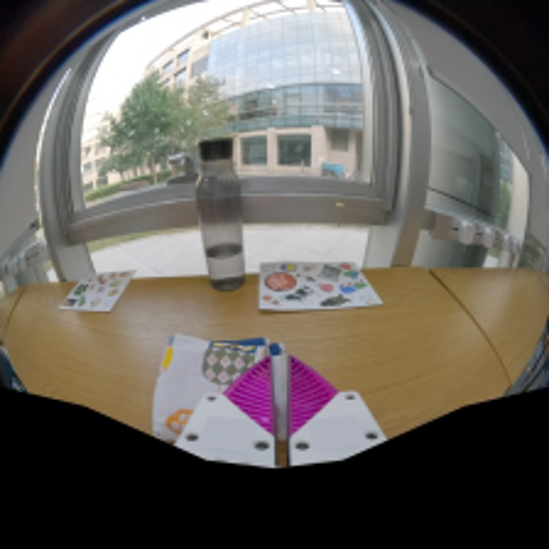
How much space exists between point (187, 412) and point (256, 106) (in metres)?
0.589

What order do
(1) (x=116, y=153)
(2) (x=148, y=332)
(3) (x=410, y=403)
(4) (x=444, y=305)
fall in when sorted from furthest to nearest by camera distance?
(1) (x=116, y=153) > (4) (x=444, y=305) > (2) (x=148, y=332) > (3) (x=410, y=403)

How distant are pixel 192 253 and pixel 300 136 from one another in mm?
449

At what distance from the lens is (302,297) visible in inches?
15.62

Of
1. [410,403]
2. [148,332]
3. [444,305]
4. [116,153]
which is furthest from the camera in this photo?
[116,153]

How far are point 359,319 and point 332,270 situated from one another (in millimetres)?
158

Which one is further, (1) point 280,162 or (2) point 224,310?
(1) point 280,162

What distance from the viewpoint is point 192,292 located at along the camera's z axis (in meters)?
0.415

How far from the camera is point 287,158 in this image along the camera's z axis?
469mm

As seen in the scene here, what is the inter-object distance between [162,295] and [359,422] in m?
0.429

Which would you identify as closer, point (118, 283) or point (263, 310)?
point (263, 310)

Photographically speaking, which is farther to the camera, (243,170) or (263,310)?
(243,170)

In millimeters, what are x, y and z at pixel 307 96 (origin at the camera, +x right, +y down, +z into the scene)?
(80, -435, 385)

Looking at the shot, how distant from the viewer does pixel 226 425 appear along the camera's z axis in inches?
2.84

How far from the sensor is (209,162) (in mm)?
307

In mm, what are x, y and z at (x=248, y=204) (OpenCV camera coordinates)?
(-60, -160, 476)

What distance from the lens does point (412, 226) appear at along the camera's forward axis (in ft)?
1.479

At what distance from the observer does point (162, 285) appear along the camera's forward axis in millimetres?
433

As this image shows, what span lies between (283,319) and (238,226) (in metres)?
0.180

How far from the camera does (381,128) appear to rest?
1.269 feet

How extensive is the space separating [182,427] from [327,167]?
1.895 ft

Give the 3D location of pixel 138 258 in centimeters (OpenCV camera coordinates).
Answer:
(-44.8, -5.0, 60.1)

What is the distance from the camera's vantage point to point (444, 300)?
1.233 feet
